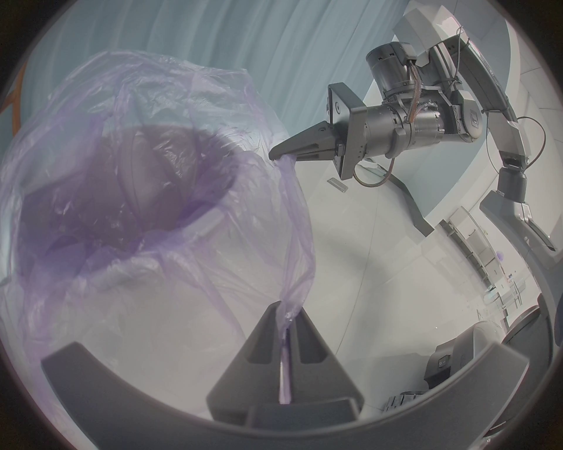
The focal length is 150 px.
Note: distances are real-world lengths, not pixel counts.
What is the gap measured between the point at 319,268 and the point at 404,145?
0.31m

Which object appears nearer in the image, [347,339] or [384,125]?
[384,125]

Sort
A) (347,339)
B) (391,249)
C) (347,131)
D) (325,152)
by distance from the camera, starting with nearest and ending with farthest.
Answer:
(347,131) < (325,152) < (347,339) < (391,249)

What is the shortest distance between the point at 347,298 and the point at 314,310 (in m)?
0.10

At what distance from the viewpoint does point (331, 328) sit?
0.862ft

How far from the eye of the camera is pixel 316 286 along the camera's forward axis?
0.33 m

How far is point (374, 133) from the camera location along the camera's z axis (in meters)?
0.12

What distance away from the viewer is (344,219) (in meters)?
0.58

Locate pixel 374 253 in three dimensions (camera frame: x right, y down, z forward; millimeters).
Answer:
(334, 102, 490)

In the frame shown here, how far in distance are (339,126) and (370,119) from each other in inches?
1.31

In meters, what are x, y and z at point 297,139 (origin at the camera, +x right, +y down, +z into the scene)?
(0.016, -0.085, 0.137)

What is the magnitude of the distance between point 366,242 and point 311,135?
0.51m

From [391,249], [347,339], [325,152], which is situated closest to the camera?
[325,152]

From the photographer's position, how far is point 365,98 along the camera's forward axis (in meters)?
1.35

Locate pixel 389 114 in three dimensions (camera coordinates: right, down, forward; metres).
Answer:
(0.111, -0.113, 0.113)

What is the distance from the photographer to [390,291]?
383 millimetres

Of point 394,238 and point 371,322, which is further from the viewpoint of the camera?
point 394,238

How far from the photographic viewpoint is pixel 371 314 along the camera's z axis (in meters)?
0.31

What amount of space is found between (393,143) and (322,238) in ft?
1.18

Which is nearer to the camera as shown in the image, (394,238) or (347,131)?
(347,131)

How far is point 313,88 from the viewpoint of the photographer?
29.95 inches

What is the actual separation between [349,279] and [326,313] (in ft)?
0.42

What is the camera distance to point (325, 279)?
13.75 inches
